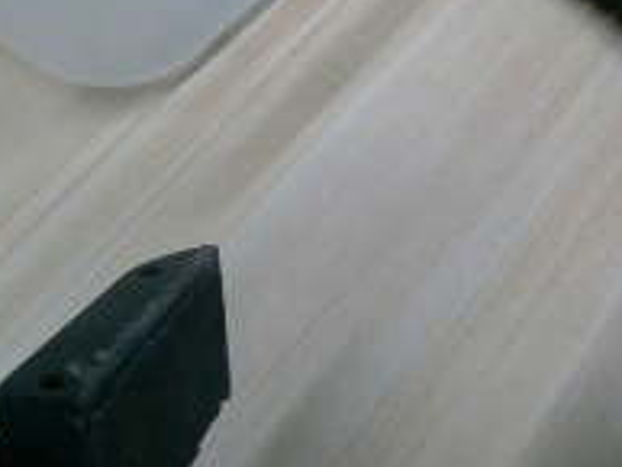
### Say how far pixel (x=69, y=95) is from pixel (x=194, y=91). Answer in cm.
2.7 centimeters

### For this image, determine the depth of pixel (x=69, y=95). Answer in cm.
16.2 centimeters

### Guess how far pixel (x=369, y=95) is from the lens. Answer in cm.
15.5 centimeters

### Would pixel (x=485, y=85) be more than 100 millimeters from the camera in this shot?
yes

